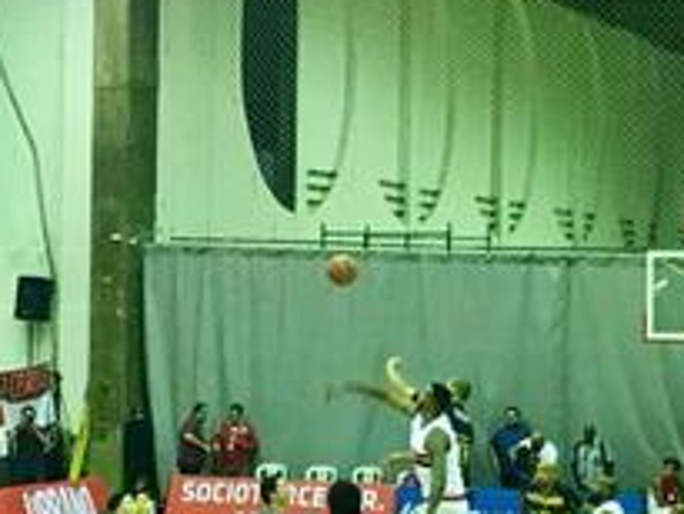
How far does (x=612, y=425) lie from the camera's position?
3597 centimetres

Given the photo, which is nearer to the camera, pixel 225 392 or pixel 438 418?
pixel 438 418

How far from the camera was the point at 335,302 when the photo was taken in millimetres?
36827

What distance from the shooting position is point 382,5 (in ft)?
128

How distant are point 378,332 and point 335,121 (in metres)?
3.83

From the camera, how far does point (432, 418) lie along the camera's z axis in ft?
70.1

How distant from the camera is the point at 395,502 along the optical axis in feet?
106

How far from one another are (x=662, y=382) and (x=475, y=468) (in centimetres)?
284

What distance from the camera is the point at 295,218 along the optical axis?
128 ft

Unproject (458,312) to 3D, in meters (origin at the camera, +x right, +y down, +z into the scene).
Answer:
(1.63, 0.77, 36.48)

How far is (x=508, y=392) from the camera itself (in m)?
36.3

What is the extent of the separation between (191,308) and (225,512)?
3.04 metres

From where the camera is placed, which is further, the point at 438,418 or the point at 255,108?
the point at 255,108

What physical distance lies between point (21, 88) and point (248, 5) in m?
3.74

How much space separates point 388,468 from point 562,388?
1426 cm

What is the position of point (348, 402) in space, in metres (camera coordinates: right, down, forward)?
(0.09, 2.06, 36.89)

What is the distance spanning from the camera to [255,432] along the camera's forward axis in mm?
36926

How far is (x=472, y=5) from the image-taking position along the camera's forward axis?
4081 cm

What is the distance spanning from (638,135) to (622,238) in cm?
268

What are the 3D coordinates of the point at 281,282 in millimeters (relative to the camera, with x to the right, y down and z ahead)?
(-856, 357, 37015)
